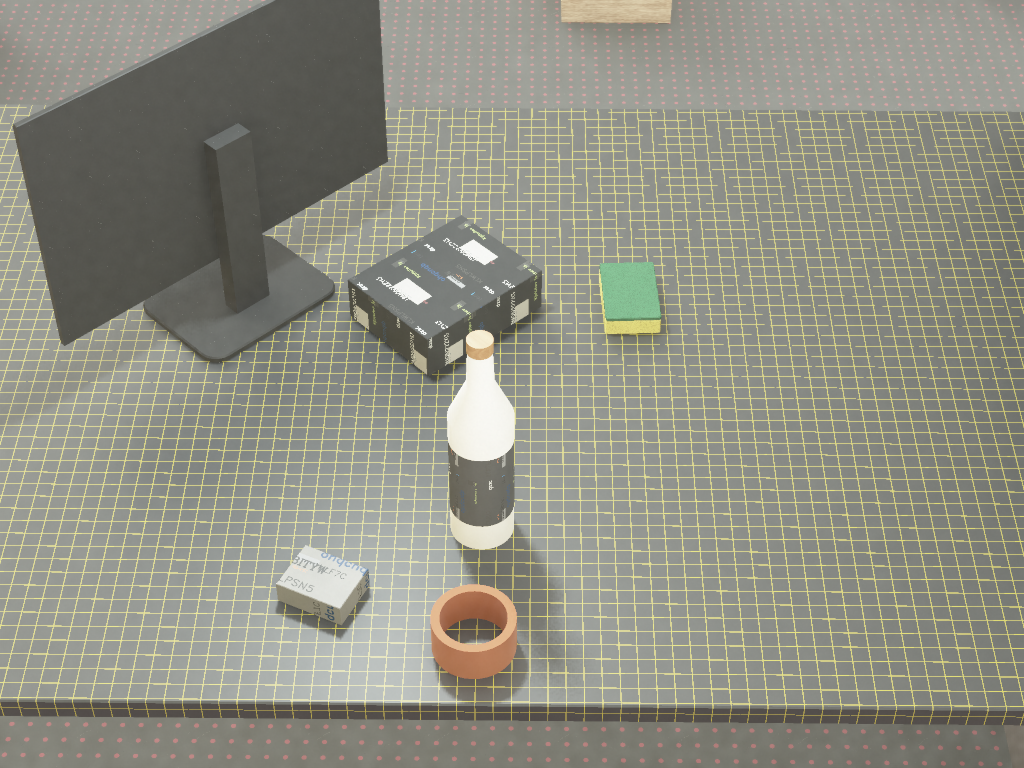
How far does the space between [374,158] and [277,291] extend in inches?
9.09

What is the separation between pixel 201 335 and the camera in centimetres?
247.6

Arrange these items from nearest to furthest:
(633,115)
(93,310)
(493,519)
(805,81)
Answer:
(493,519) → (93,310) → (633,115) → (805,81)

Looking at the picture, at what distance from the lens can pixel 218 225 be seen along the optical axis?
2.42 meters

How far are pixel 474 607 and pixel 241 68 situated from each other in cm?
72.9

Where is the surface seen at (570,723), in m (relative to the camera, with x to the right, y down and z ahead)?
(0.095, 0.552, 3.058)

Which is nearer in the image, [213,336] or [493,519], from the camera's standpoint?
[493,519]

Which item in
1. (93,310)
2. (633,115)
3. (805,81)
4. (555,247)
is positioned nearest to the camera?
(93,310)

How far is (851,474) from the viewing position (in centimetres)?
231.0

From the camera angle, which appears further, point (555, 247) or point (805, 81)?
point (805, 81)

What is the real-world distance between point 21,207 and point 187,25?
1.95 m

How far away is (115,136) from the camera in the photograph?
2225 mm

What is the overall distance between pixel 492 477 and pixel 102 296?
57.2cm

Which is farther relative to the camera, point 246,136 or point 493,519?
point 246,136

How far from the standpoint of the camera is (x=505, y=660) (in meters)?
2.09

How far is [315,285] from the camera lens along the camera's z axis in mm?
2549

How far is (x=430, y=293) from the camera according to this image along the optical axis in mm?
2454

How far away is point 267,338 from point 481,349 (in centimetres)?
54.2

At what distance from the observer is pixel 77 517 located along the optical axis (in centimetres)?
225.6

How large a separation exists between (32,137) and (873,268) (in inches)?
45.06

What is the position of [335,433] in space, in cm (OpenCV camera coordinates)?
(-22.1, 6.2, 235.9)

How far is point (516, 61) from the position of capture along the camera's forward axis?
442.7 cm

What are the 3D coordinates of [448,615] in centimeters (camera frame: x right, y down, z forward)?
(-7.2, 26.1, 212.1)
